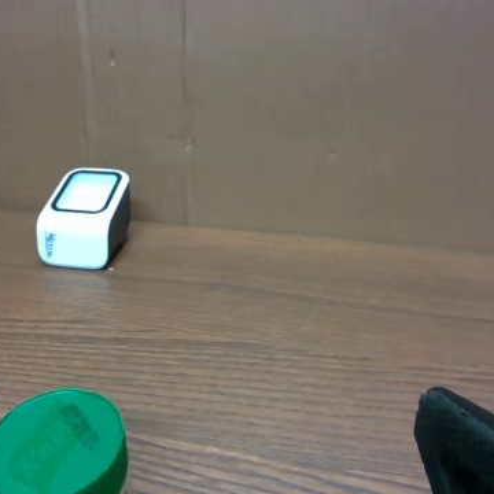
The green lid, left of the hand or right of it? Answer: left
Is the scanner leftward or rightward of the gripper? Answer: left
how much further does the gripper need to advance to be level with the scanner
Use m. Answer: approx. 0.407 meters
